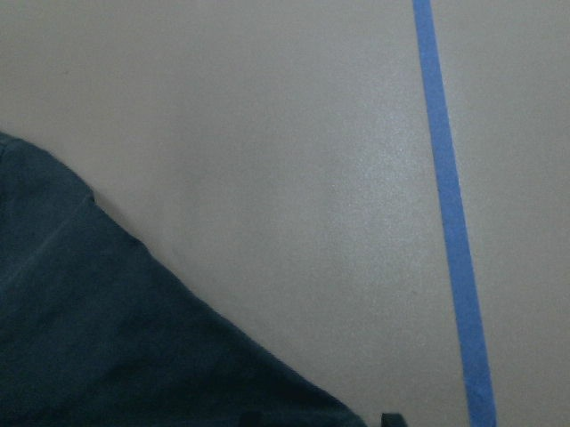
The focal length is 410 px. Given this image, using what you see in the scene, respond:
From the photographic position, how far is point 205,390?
166 millimetres

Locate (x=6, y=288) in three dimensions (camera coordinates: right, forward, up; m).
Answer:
(-0.130, 0.191, -0.036)

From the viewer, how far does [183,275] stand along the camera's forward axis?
18.9 cm

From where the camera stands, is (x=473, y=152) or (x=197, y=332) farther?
(x=473, y=152)

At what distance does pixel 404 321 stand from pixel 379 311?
0.035ft

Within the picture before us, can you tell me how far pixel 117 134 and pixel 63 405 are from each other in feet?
0.446

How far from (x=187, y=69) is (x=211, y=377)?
17.1cm

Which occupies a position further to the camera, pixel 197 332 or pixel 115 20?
pixel 115 20

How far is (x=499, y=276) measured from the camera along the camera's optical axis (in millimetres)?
172

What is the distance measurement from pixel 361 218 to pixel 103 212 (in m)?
0.127

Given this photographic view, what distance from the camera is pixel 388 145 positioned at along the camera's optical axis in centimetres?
20.5

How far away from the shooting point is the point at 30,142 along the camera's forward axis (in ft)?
0.763

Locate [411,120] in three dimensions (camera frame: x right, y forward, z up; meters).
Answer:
(0.064, 0.210, 0.047)

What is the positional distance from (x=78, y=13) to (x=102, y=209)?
15.4 cm

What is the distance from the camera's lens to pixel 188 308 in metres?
0.181

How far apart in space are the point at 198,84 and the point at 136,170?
0.062 meters

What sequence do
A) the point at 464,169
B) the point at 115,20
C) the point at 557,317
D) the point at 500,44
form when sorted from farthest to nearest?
the point at 115,20 > the point at 500,44 > the point at 464,169 > the point at 557,317

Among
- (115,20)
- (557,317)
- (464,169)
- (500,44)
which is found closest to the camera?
(557,317)

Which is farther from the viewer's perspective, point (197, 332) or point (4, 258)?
point (4, 258)

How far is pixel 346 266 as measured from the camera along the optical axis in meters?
0.182

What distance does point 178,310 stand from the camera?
18.1 cm

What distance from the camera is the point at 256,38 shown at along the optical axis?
0.246 metres

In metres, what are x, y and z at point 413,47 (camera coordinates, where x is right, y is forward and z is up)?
(0.071, 0.230, 0.092)
